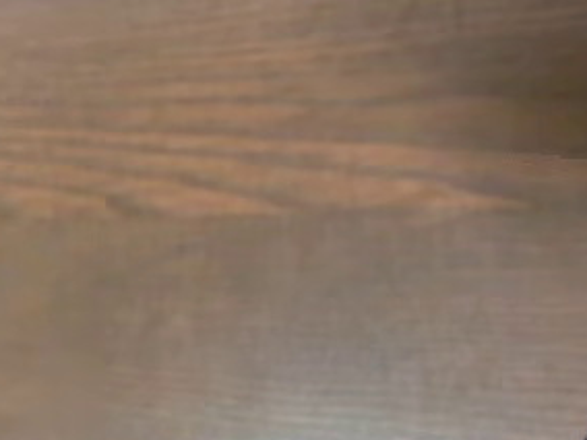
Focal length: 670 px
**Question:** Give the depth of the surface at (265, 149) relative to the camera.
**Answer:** I'd say 335mm.

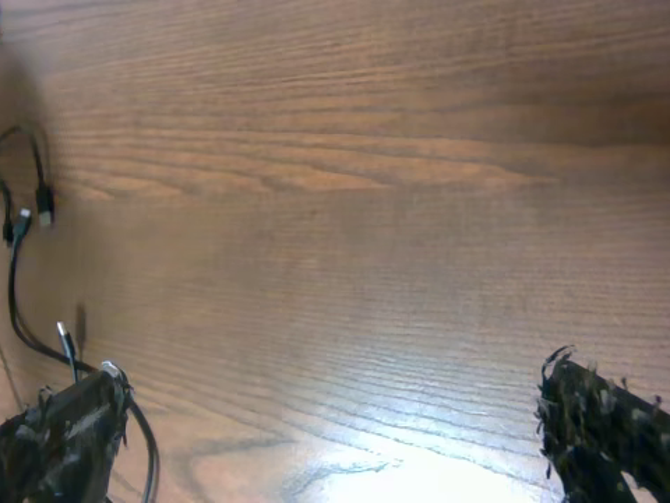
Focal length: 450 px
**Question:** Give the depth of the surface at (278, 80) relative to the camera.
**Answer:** I'd say 362mm.

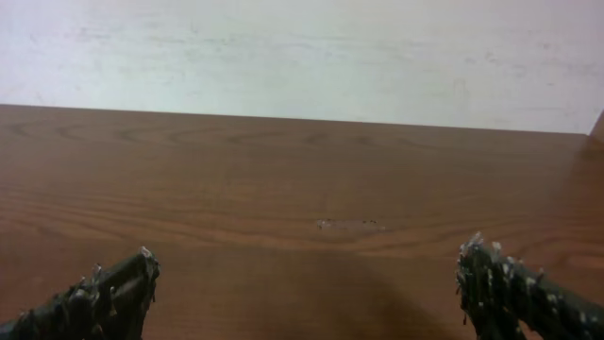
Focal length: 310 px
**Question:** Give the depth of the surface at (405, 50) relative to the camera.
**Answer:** I'd say 543mm.

